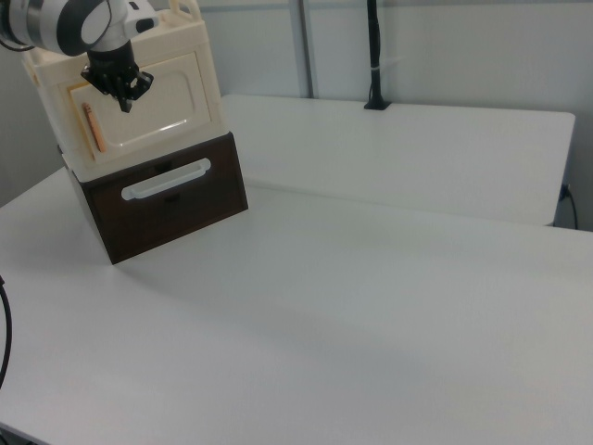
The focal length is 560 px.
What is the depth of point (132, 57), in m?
0.98
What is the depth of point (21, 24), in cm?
77.1
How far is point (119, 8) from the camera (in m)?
0.88
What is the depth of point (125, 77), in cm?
99.9
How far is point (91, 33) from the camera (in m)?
0.81
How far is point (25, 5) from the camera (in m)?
0.76
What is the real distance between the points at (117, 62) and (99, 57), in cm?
2.9
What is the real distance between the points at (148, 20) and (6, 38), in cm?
22.1
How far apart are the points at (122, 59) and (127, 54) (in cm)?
1.3
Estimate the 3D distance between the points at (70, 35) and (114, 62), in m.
0.17
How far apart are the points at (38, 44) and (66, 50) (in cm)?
4.0
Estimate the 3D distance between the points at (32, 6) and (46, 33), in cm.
3.8
